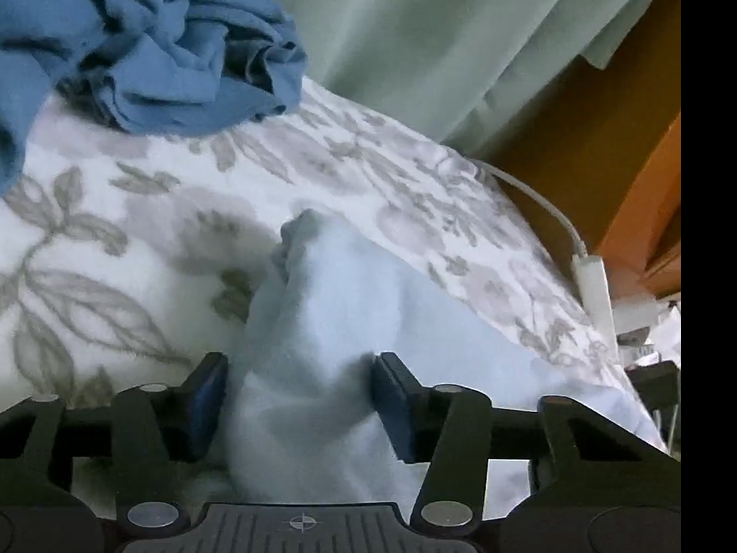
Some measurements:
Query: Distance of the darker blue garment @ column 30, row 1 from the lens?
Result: 16.9 centimeters
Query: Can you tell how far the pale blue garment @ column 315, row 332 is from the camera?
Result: 14.2 centimeters
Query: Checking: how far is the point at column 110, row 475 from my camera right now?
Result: 11.4 centimeters
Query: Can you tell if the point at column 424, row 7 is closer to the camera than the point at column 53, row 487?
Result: no
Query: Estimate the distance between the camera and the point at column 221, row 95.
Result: 29.3 centimeters
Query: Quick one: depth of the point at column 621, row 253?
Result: 51.4 centimeters
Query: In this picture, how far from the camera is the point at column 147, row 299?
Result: 16.7 centimeters
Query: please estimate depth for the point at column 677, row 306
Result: 60.2 centimeters
